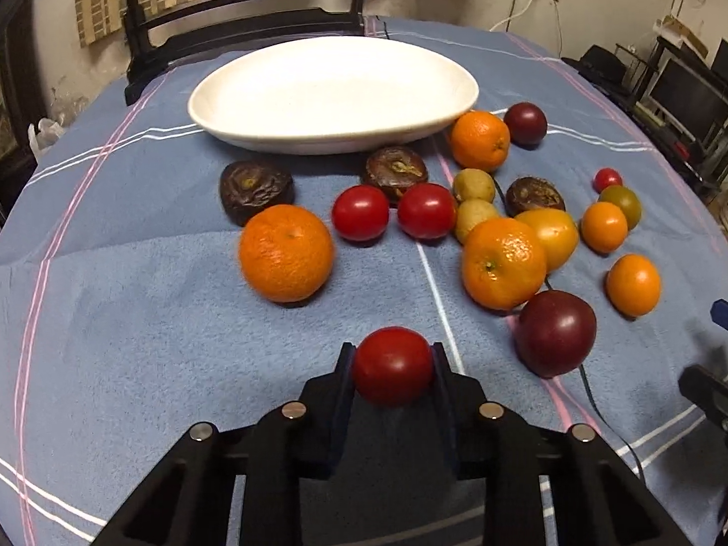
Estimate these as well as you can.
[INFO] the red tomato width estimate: 2.8 centimeters.
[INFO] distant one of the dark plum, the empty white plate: The empty white plate.
